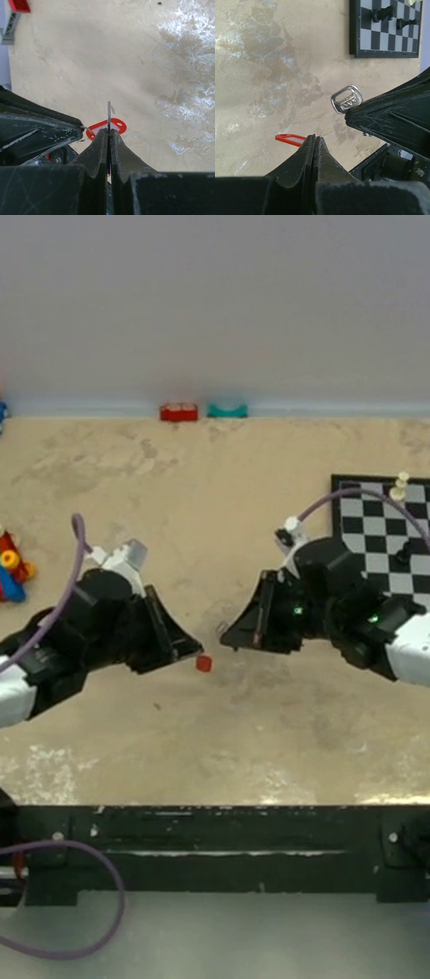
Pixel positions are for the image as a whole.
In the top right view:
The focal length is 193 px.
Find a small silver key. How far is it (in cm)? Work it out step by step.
Pixel: (346, 100)
Edges: (333, 107), (358, 91)
Apparent span = √((358 - 333)² + (107 - 91)²) = 30 px
Physical span ≈ 2.4 cm
Distance from the camera = focal length · physical span / apparent span = 193 · 2.4 / 30 = 15.4 cm
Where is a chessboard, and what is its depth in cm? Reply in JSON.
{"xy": [386, 49], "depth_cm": 41.9}
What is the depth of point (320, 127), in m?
0.332
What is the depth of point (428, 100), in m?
0.152
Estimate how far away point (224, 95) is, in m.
0.212
